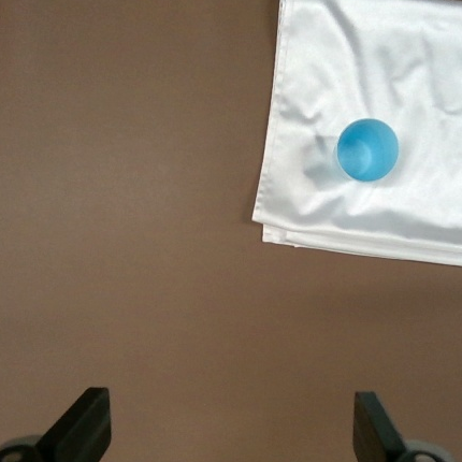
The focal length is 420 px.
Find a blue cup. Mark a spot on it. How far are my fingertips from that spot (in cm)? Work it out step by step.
Where the fingertips would meet: at (233, 410), depth ≈ 16.4 cm
Blue cup: at (366, 145), depth ≈ 49.7 cm
Ahead = object depth − fingertip depth = 49.7 − 16.4 = 33.3 cm
Right of the fingertips ≈ 13.9 cm
Down from the fingertips ≈ -19.1 cm
Straight-line distance = √(ahead² + right² + down²) = √(33.3² + 13.9² + (-19.1)²) = 40.8 cm
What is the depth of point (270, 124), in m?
0.572
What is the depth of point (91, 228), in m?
0.588
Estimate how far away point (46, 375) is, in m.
0.612
